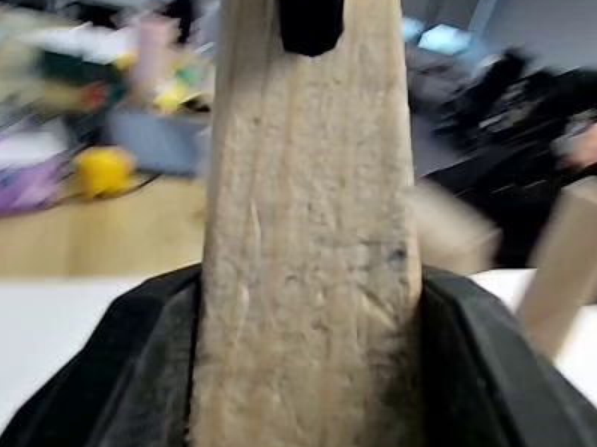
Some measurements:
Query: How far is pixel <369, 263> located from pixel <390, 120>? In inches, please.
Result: 1.1
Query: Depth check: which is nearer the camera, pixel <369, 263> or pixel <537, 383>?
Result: pixel <537, 383>
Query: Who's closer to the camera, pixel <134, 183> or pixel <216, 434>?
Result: pixel <216, 434>
